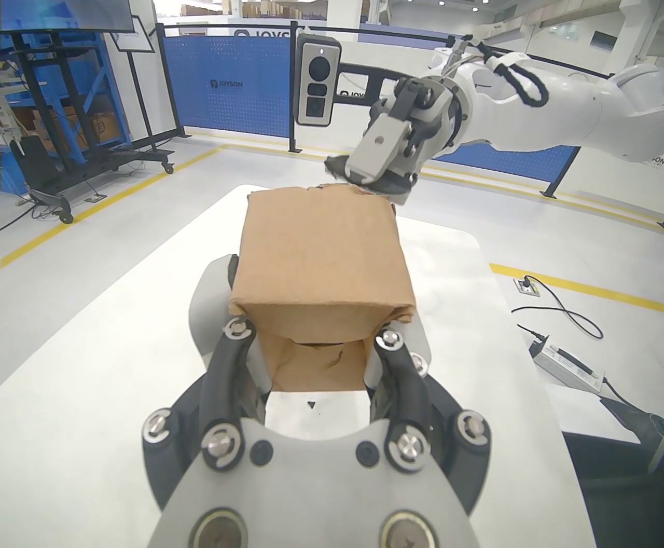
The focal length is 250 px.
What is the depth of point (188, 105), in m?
2.871
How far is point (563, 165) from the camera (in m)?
2.394
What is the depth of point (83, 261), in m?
1.241
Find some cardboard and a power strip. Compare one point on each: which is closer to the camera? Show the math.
Cardboard: at (321, 274), depth ≈ 9.5 cm
Power strip: at (550, 356), depth ≈ 96.9 cm
Compare the depths: 9.5 < 96.9
Closer: cardboard
